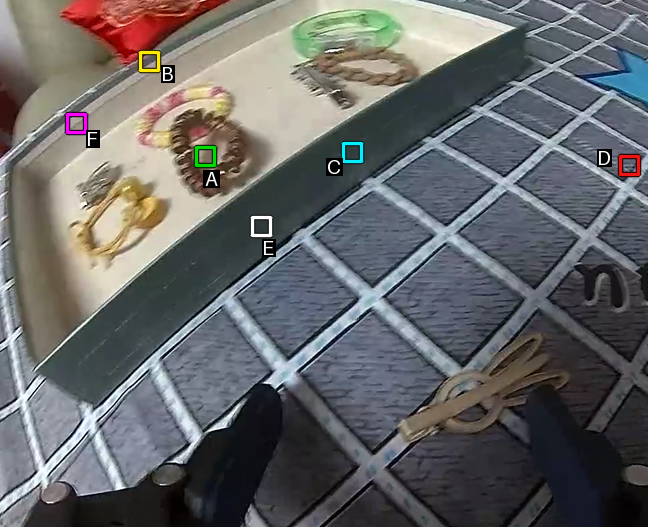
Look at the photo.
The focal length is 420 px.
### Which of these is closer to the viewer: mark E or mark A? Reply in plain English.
Mark E, I think.

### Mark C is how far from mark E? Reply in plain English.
My estimate is 4.7 cm.

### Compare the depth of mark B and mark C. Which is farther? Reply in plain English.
Mark B is the more distant one.

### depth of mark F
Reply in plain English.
Roughly 25.9 cm from the viewpoint.

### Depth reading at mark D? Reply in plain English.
Approximately 15.9 cm.

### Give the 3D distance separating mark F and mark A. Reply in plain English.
That's roughly 13.5 cm.

